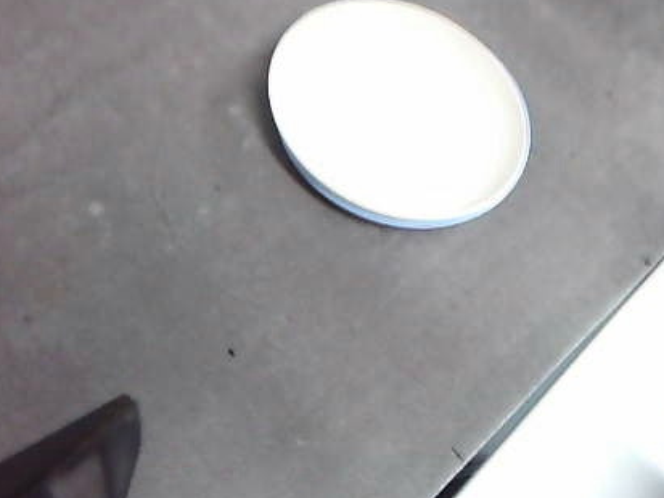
Q1. Confirm or deny: the white plate is wider than 30 cm. (Y/N)
A1. N

Q2. What is the distance between the camera and the white plate in centimetres? A rough figure will do.
A2. 57 cm

